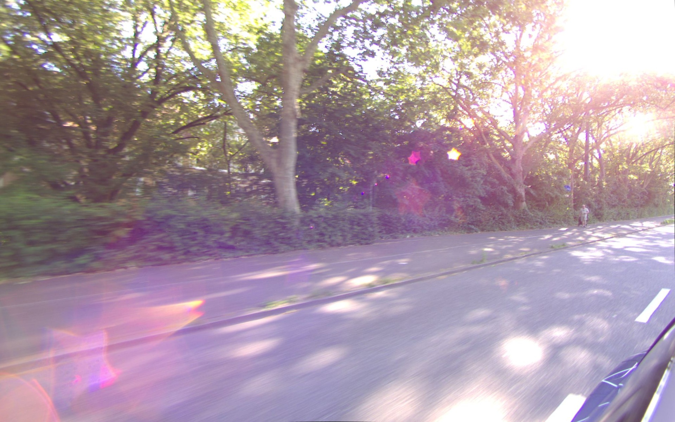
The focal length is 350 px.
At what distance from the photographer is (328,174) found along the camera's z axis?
1465 centimetres

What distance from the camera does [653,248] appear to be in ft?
43.3

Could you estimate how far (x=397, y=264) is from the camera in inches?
345

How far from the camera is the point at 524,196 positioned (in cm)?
2265

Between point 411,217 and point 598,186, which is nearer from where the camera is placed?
point 411,217

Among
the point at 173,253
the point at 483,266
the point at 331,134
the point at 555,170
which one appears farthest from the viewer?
the point at 555,170

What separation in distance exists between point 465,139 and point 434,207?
4719 millimetres

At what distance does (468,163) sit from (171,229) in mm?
17235

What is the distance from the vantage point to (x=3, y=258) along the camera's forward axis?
6.51 meters

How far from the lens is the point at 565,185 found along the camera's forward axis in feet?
86.2

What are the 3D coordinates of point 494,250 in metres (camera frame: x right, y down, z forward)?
(5.34, 1.39, 11.51)

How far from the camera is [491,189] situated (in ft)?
68.8

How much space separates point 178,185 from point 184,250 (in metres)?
3.99

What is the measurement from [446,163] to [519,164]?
6500mm

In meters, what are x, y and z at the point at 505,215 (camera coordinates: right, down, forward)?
(11.06, 0.53, 22.37)

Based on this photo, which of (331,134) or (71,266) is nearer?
(71,266)

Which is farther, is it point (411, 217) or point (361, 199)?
point (411, 217)

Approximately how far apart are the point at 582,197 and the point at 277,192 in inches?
1216

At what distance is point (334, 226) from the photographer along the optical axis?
12.4 meters

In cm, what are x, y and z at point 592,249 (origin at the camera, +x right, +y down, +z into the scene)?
(959, 153, 1290)

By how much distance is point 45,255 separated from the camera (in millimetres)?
6930

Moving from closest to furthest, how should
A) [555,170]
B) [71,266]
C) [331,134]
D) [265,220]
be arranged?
1. [71,266]
2. [265,220]
3. [331,134]
4. [555,170]

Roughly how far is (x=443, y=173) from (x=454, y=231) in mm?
3223
